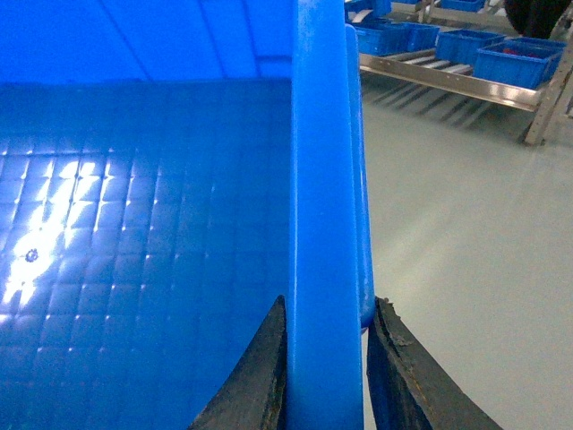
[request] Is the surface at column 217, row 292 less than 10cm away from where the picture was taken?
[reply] no
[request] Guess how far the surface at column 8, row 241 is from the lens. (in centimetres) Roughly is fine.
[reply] 26cm
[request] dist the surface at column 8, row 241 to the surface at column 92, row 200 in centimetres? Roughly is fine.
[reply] 7cm
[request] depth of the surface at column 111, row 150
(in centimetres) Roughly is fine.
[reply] 28cm
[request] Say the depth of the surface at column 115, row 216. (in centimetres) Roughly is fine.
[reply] 25cm
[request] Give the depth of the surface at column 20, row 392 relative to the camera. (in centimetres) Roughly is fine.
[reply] 23cm
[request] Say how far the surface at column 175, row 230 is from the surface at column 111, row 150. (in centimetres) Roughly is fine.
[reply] 9cm
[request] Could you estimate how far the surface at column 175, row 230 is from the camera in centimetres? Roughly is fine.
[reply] 25cm
